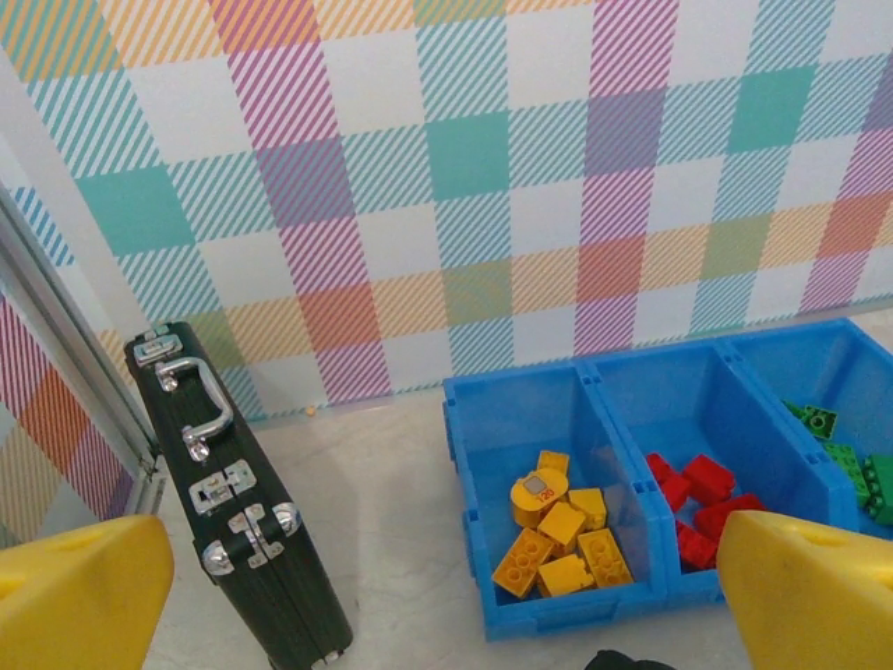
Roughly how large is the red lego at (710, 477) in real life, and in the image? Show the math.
Real size ≈ 4.3 cm
Opposite edges: (693, 496), (722, 466)
Size in pixels = √((722 - 693)² + (496 - 466)²) = 42 px
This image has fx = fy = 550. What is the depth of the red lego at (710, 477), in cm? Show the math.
Distance = focal length · real size / size in pixels = 550 · 4.3 / 42 = 56.3 cm
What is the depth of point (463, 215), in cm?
63.0
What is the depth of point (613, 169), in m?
0.628
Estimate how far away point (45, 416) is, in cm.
57.0
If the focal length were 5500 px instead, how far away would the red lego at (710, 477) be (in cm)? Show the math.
Distance = focal length · real size / size in pixels = 5500 · 4.3 / 42 = 563.1 cm
